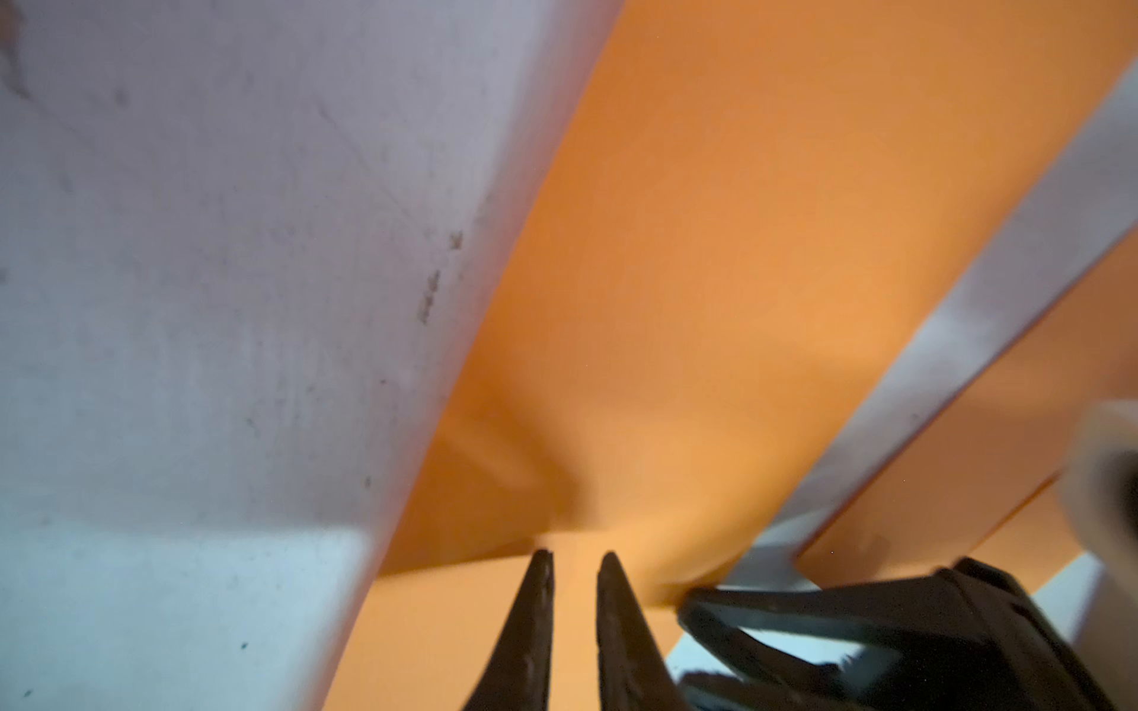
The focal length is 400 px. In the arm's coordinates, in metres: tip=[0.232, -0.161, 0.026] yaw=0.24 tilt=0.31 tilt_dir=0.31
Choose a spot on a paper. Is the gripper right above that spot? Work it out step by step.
Paper: pixel (708, 276)
Going straight down, the gripper lands at: (553, 522)
Offset right in the image: about 0.033 m
Offset up in the image: about 0.064 m
Image right, in the arm's axes = (cos(yaw), sin(yaw)) = (cos(0.24), sin(0.24)) = (0.971, 0.238)
Image up, in the arm's axes = (-sin(yaw), cos(yaw)) = (-0.238, 0.971)
Move = offset right * image right + offset up * image up = 0.033 * (0.971, 0.238) + 0.064 * (-0.238, 0.971) = (0.017, 0.070) m
Goal = tip + move = (0.232, -0.161) + (0.017, 0.070) = (0.249, -0.091) m
Length of the move = sqrt(0.017^2 + 0.070^2) = 0.072 m
Lined up (within 0.02 m)? 0.072 >= 0.02, so no
